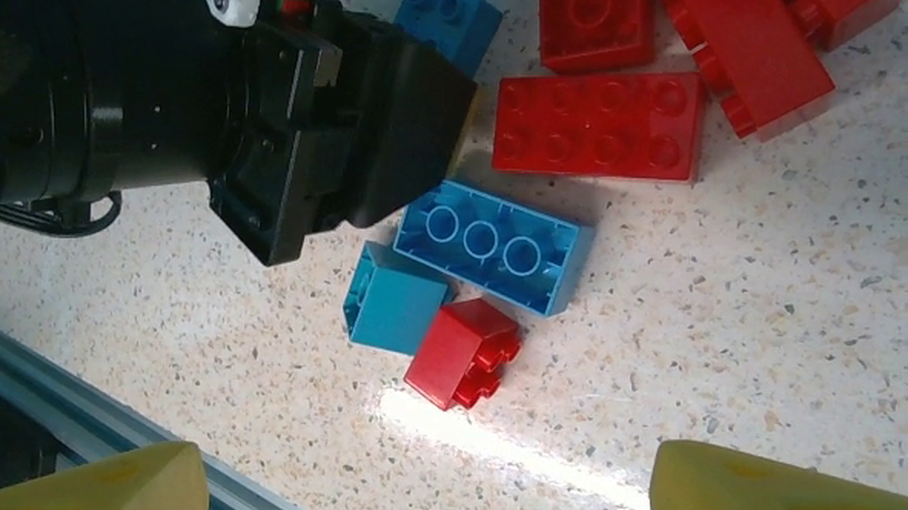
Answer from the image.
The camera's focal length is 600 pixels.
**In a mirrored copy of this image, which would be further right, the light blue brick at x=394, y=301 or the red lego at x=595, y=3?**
The light blue brick

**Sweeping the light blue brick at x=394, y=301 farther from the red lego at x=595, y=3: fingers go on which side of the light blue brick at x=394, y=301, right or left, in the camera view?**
Right

